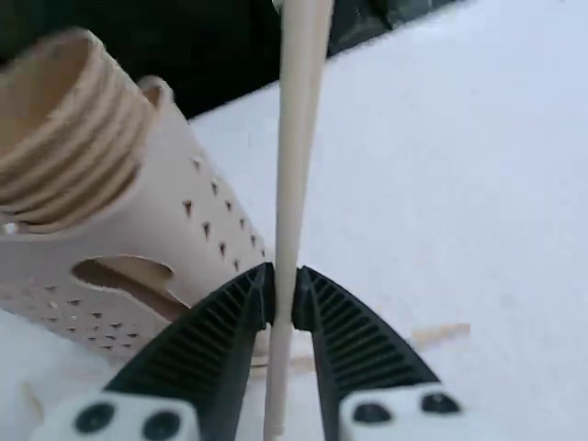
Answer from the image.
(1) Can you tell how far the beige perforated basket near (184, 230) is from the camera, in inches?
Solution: Around 7.0 in
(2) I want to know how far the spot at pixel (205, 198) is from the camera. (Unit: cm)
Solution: Around 19.8 cm
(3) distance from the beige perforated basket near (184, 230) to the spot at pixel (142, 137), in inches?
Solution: Around 1.7 in
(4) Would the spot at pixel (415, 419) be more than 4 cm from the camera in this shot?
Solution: Yes
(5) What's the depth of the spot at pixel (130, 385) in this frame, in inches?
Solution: Around 3.2 in
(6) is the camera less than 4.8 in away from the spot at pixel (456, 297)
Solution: No
